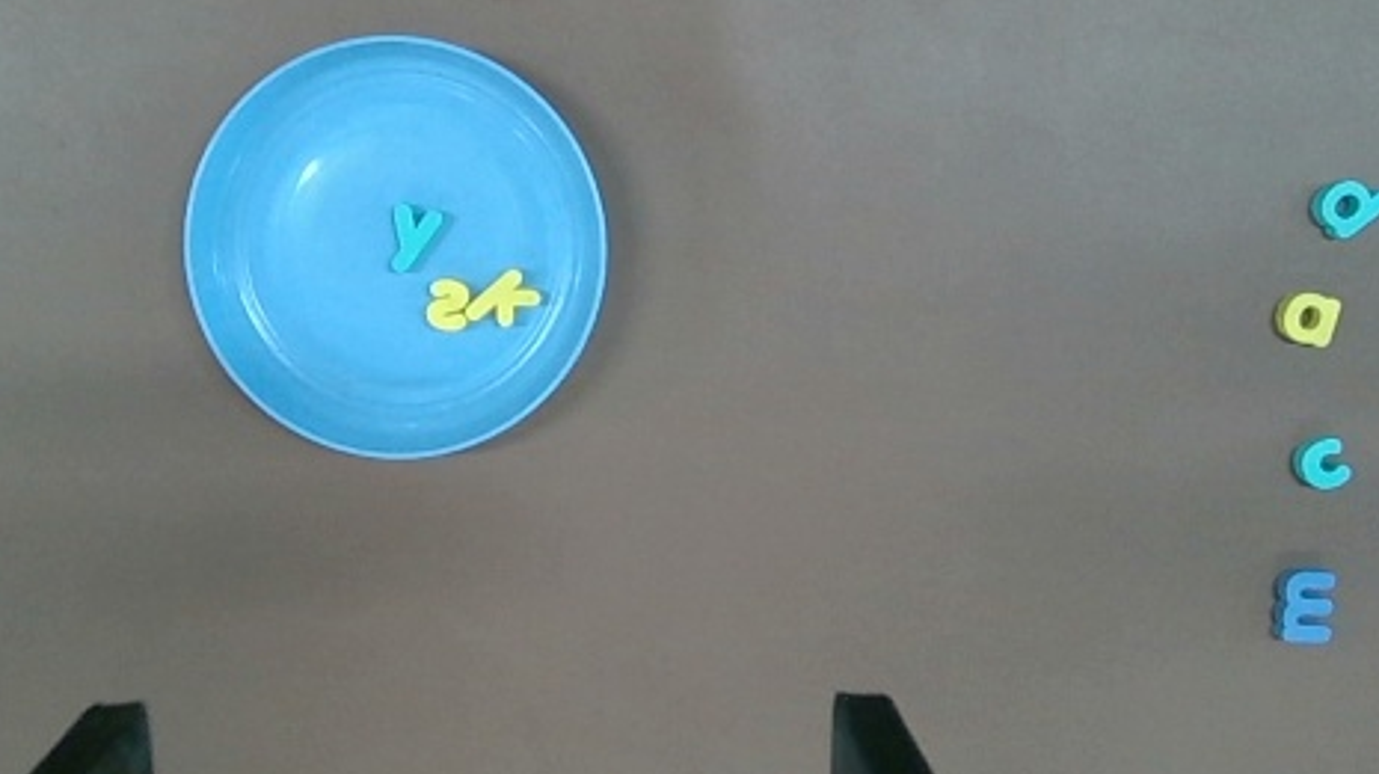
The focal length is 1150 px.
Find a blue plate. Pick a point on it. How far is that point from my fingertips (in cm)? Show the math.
Where the fingertips would meet: pixel (497, 720), depth ≈ 16.4 cm
Blue plate: pixel (372, 126), depth ≈ 54.9 cm
Ahead = object depth - fingertip depth = 54.9 - 16.4 = 38.5 cm
Right of the fingertips ≈ -8.4 cm
Down from the fingertips ≈ -13.8 cm
Total distance = √(ahead² + right² + down²) = √(38.5² + (-8.4)² + (-13.8)²) = 41.8 cm
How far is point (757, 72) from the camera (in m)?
0.548
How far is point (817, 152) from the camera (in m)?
0.551
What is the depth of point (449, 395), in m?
0.557
